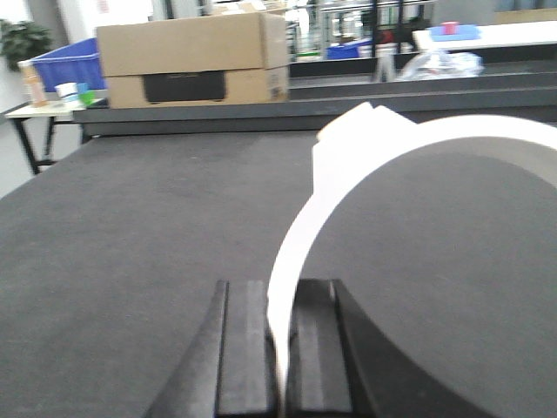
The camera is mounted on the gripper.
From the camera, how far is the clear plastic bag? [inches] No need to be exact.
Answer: 69 inches
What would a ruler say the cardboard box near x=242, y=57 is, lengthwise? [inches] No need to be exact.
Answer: 20 inches
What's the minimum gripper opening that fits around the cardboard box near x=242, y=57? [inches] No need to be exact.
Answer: 9 inches
